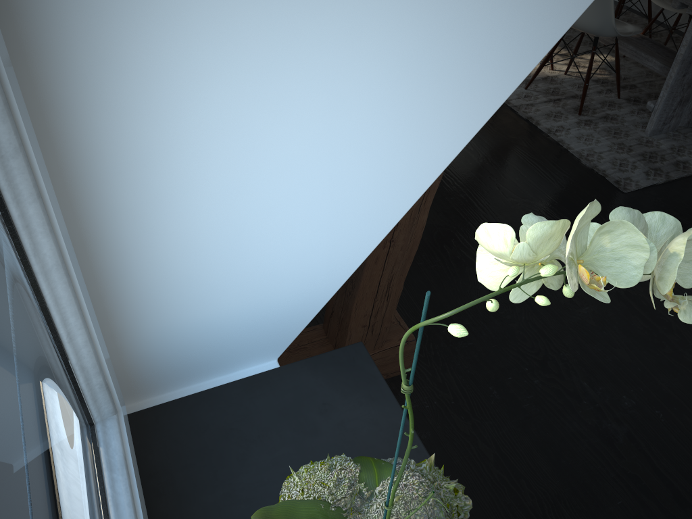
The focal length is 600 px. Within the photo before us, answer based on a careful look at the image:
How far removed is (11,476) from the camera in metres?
4.55

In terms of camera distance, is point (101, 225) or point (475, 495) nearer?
point (101, 225)

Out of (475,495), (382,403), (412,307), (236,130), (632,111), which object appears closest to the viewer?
(236,130)

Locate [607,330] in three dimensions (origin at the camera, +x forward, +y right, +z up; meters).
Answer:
(2.15, 0.94, -0.25)

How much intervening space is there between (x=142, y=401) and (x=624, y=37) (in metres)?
3.84

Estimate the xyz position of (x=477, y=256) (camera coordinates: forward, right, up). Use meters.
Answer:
(0.33, 0.07, 0.00)

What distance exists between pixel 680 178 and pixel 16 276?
436 cm

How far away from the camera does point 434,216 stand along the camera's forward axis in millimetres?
2615

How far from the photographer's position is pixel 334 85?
560mm

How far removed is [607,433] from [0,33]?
1.89 m

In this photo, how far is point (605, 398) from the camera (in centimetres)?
193

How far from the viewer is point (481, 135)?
3.17 m

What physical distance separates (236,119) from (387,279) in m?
1.14

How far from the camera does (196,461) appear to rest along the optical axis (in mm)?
667

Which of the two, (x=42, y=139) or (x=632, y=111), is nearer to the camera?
(x=42, y=139)

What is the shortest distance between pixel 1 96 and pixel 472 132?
469 millimetres

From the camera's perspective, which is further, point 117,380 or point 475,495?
point 475,495

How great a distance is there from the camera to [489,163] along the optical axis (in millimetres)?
2962

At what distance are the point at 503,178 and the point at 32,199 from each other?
267cm

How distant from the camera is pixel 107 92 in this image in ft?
1.57

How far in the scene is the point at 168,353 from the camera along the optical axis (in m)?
0.69

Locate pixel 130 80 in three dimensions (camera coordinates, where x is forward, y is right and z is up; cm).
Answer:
(48, -17, 14)

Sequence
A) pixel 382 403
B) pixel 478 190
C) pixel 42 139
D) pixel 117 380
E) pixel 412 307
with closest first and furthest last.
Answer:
pixel 42 139 < pixel 117 380 < pixel 382 403 < pixel 412 307 < pixel 478 190
